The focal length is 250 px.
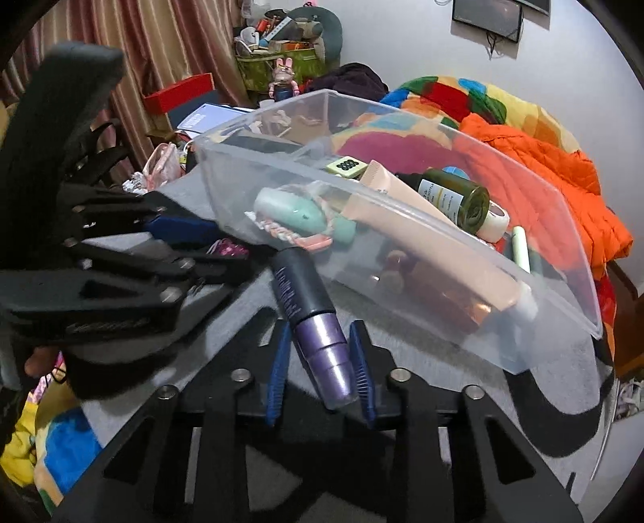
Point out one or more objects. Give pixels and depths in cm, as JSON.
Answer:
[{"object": "beige tube", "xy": [421, 228], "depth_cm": 9.0}, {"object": "dark cap", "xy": [310, 298], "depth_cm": 12.1}]

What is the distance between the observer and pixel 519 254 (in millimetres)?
164

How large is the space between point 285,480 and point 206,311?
0.106 meters

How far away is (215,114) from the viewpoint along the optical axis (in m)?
0.696

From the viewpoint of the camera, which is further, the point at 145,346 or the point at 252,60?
the point at 252,60

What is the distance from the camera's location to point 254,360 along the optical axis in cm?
8.8

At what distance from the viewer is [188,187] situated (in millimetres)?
211

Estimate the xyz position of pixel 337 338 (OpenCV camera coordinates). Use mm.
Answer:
(10, 33, 113)

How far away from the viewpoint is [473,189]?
14.2cm

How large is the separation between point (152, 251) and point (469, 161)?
28.1 cm

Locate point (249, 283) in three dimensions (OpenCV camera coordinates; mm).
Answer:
(-42, 11, 154)

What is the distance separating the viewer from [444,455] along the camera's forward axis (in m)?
0.090

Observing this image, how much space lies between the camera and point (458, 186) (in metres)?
0.150

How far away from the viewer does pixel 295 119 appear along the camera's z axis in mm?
194

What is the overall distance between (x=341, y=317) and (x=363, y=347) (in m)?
0.045

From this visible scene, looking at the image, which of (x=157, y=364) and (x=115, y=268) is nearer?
(x=115, y=268)

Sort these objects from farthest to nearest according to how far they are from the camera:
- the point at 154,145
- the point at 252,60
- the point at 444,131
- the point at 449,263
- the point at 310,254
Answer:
the point at 252,60 > the point at 154,145 > the point at 444,131 > the point at 310,254 > the point at 449,263

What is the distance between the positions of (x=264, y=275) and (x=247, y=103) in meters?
1.916
